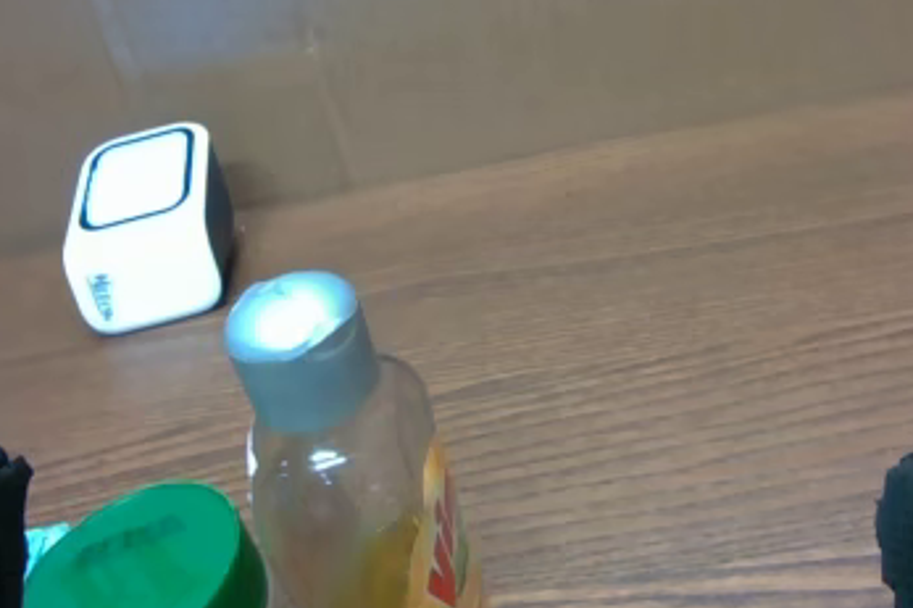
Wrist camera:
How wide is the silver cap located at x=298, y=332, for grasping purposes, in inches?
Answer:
Best guess: 1.2in.
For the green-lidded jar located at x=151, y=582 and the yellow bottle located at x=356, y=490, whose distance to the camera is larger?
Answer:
I'd go with the green-lidded jar.
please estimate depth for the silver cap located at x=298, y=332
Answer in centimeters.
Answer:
I'd estimate 18.4cm.
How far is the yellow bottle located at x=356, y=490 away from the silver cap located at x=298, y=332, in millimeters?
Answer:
Around 40mm, point to point.
